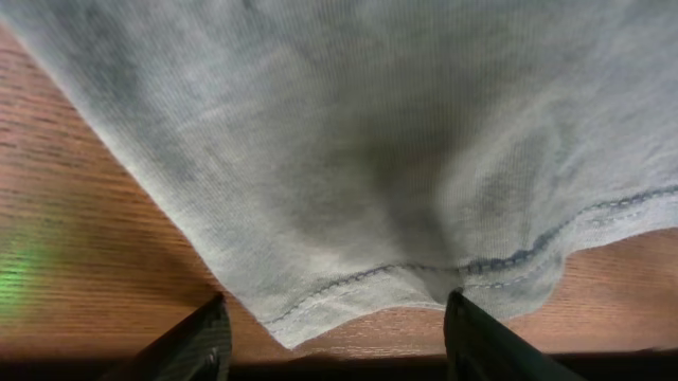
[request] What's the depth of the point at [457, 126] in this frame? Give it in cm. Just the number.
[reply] 6.4
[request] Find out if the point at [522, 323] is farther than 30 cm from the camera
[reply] no
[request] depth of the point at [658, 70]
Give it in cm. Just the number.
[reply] 6.5
